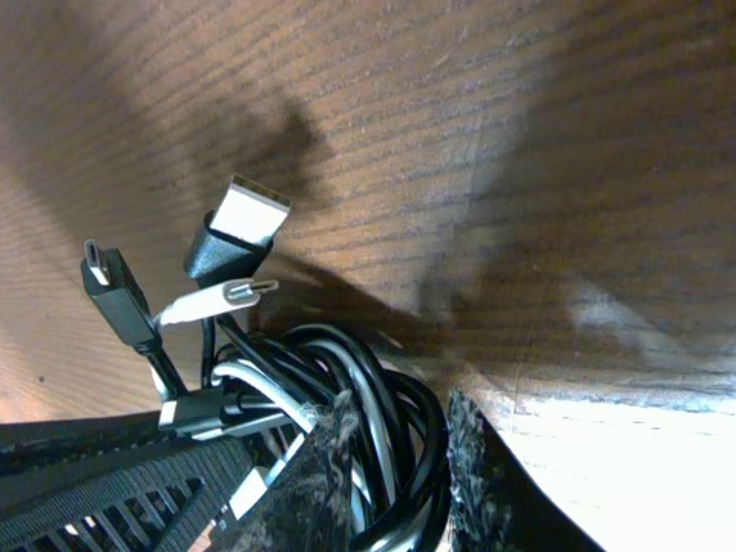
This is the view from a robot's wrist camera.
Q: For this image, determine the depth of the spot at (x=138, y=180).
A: Roughly 5.9 in from the viewpoint.
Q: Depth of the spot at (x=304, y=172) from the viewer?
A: 4.2 in, roughly.
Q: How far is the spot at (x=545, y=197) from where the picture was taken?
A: Roughly 3.1 in from the viewpoint.
